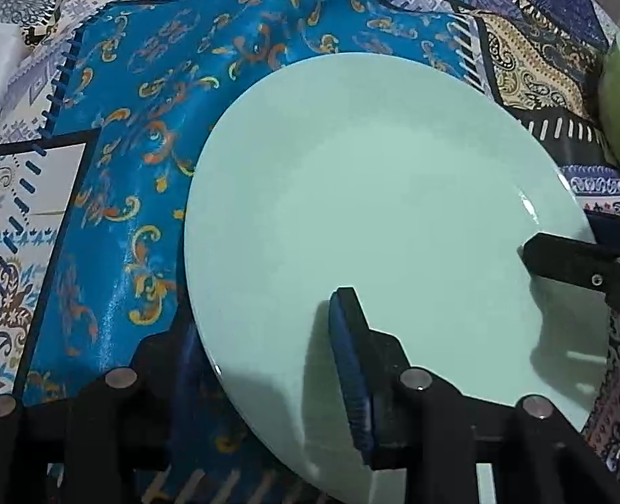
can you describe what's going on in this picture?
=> a round, pale green plate lies on a colourful patchwork-patterned cloth with blue, white and dark sections. black gripper parts reach in from the bottom and right, with some of them over the plate and casting shadows on it. bits of other things just show at the left and right edges.
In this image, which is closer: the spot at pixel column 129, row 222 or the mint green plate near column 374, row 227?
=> The spot at pixel column 129, row 222 is in front.
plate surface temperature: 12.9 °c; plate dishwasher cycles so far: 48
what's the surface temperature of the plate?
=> it's 12.9 °c
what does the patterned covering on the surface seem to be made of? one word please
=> fabric
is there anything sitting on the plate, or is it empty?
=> the plate is empty, with just the gripper and its shadows over it.
